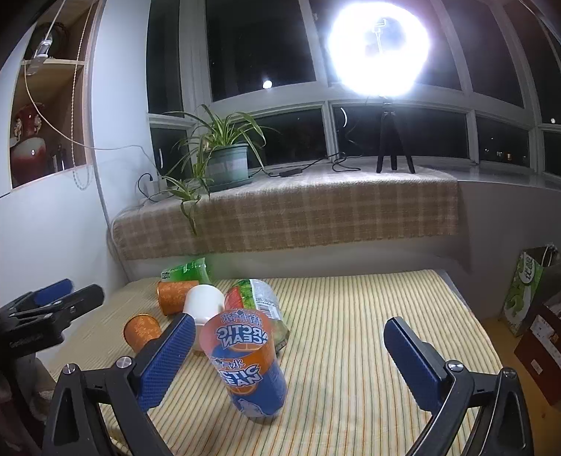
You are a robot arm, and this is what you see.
Pixel <379, 242> and the striped tablecloth near <360, 324> sit about 0.203m from each other.
The range from the camera to pixel <249, 395> is 0.169m.
From pixel <370, 417> to pixel <371, 315> it is 0.183m.
The camera is separated from the striped tablecloth near <360, 324> by 0.318m.
Measured from the camera, pixel <371, 315> is 0.332m away.
The camera's distance to pixel <370, 417> comes out to 0.168m.
Pixel <367, 168> lies at a distance from pixel <249, 395> of about 0.588m.
Measured from the camera, pixel <108, 298> is 0.496m away.
